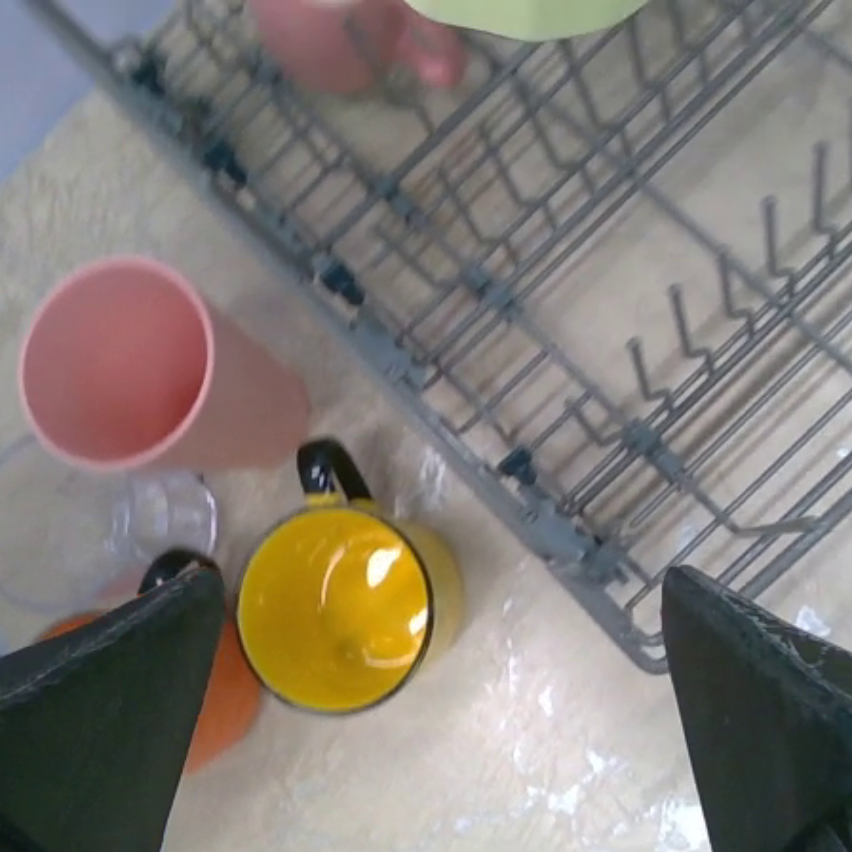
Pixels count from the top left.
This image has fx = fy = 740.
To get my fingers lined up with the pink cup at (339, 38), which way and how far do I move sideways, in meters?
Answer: left 0.056 meters
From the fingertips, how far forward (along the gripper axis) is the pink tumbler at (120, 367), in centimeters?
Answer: 18.4 centimeters
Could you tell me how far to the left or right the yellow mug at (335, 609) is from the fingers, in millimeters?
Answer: left 68 millimeters
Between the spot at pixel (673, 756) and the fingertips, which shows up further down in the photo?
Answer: the spot at pixel (673, 756)
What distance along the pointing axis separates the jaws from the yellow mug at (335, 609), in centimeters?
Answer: 12.5 centimeters
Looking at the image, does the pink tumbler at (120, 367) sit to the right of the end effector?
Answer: nope
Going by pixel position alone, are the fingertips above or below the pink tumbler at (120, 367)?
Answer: below
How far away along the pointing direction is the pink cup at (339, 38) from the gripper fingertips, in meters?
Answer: 0.297 meters
